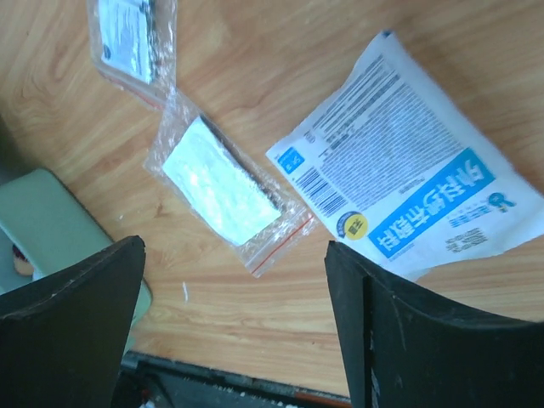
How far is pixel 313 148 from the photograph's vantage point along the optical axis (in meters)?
0.20

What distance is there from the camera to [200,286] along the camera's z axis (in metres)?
0.36

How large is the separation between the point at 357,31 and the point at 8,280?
622 millimetres

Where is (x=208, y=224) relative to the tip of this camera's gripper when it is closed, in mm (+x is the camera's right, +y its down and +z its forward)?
(-37, 0, 150)

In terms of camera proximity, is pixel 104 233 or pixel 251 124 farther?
pixel 104 233

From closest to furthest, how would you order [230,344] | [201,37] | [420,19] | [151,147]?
[420,19] < [201,37] < [151,147] < [230,344]

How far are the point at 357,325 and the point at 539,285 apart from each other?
129mm

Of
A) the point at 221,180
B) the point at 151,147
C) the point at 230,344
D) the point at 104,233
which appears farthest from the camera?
the point at 104,233

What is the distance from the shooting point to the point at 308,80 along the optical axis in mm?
196

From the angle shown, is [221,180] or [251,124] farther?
[221,180]

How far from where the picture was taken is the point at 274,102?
0.21 metres

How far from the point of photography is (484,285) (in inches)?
7.81

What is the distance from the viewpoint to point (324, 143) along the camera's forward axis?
7.57 inches

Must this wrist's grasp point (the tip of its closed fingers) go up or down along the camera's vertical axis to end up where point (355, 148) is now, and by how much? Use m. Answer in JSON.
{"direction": "up", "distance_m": 0.045}

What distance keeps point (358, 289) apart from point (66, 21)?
1.008 ft

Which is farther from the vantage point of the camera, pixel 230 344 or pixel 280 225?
pixel 230 344

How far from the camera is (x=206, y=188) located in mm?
272

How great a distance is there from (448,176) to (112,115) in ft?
0.86

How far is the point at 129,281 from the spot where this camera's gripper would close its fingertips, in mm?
42

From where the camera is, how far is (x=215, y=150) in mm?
249

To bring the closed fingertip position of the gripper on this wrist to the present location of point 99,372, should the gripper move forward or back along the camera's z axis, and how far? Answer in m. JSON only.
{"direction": "back", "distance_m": 0.045}

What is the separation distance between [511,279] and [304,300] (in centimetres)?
13.8

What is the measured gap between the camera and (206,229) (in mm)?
309

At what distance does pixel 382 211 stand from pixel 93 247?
1.100ft

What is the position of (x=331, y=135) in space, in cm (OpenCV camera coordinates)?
(3.0, -3.5, 18.8)

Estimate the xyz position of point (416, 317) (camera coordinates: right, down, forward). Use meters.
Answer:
(0.028, 0.022, 0.072)

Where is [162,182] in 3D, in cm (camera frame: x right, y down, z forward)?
(-9.5, -1.9, 31.0)
